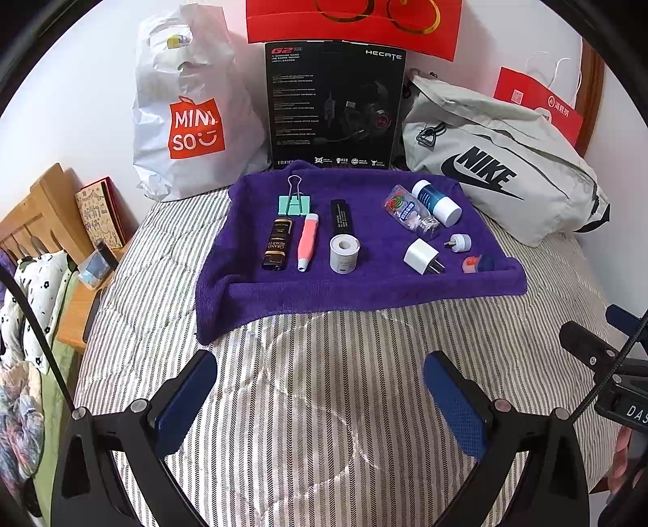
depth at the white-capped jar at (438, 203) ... 0.302m
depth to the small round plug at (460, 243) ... 0.272m
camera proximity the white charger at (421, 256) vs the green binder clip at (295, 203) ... the white charger
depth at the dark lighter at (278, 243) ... 0.277m
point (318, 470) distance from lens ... 0.153m
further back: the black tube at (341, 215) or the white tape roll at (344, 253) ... the black tube
